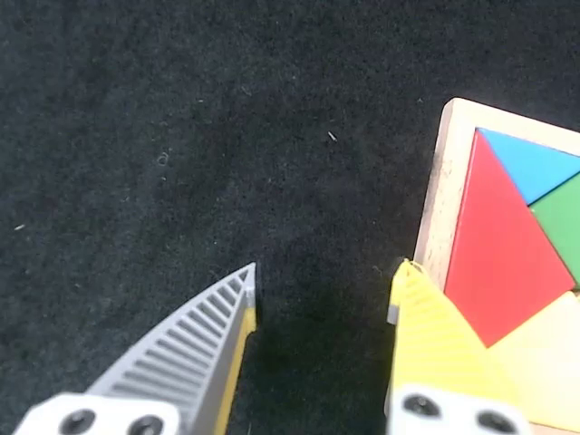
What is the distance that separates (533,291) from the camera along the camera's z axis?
0.151 metres

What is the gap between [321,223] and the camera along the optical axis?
0.155 m

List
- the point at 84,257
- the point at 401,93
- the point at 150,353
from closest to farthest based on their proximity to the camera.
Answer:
the point at 150,353, the point at 84,257, the point at 401,93

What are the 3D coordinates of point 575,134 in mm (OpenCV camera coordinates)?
(117, -31, 163)

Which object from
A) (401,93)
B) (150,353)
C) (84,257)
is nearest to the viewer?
(150,353)

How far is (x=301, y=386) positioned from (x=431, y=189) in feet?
0.286

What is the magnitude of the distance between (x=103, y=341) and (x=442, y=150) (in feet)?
0.463

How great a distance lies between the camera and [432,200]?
15.5cm

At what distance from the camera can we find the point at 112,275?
145mm

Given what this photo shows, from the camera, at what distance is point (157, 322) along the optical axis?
0.473 feet

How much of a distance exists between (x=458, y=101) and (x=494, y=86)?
2.3 cm

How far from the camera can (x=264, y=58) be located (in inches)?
6.36

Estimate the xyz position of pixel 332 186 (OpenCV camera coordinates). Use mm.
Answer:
(20, -10, 157)

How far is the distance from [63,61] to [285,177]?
0.093 meters

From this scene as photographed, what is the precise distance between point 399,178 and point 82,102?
0.122 metres

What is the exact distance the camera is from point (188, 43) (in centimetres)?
15.9

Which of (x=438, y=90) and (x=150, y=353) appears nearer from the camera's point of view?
(x=150, y=353)

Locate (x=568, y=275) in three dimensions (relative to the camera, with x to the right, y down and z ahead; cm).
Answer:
(10.7, 2.4, 15.3)

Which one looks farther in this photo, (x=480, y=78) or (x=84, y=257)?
(x=480, y=78)

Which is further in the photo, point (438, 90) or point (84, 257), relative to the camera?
point (438, 90)

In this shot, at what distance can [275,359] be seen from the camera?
14.7 centimetres

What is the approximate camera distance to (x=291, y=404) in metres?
0.145

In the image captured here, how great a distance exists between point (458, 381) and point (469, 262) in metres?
0.077
